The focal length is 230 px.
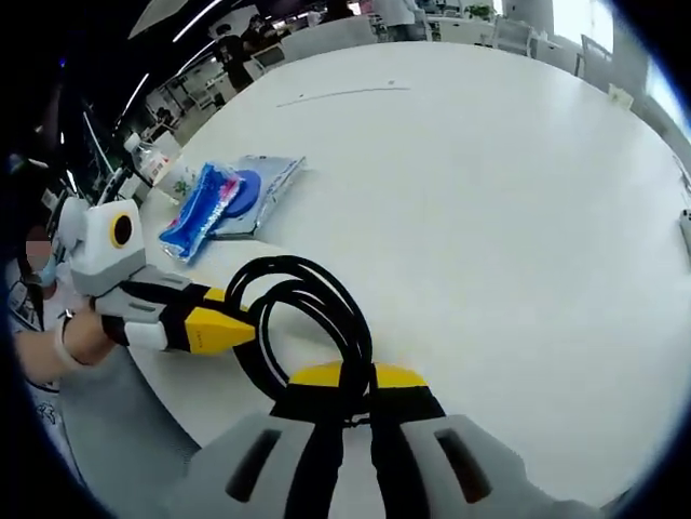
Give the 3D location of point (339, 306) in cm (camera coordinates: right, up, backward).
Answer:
(-0.9, -2.3, -12.1)

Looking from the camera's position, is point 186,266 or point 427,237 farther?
point 186,266

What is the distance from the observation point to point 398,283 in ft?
0.532

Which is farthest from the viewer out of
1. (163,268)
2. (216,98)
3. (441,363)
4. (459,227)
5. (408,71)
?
(216,98)

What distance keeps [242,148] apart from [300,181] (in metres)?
0.207

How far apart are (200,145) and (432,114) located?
58.7 centimetres

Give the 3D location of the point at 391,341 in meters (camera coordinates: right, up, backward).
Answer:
(0.024, -0.052, -0.146)

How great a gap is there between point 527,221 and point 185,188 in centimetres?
44.4

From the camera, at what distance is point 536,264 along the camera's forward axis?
138mm

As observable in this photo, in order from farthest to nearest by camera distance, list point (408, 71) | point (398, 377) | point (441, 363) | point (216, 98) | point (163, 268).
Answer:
point (216, 98) → point (408, 71) → point (163, 268) → point (441, 363) → point (398, 377)

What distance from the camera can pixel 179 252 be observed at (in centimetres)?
22.7

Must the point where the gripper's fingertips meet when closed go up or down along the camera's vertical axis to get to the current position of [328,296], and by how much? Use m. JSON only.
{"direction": "up", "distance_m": 0.037}

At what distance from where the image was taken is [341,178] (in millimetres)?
226

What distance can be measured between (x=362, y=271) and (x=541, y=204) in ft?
0.595

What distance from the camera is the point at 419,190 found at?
7.67 inches

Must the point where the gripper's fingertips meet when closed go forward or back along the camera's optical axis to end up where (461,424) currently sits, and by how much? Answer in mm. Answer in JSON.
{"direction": "back", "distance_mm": 77}

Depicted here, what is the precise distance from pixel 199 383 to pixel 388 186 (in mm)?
270

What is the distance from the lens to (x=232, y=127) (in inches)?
16.94

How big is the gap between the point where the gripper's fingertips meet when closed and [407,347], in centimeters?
2.7

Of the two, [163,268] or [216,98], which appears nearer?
[163,268]

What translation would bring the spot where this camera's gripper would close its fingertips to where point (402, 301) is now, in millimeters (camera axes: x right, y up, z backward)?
(21, 29, -29)

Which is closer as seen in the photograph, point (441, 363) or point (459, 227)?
point (441, 363)

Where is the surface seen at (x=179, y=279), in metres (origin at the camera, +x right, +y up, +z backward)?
(-0.151, -0.014, -0.152)

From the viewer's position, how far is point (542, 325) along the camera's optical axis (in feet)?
0.388

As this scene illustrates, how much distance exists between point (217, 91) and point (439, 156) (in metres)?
4.509

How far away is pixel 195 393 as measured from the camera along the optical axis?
0.159 m

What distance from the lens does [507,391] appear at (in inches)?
4.25
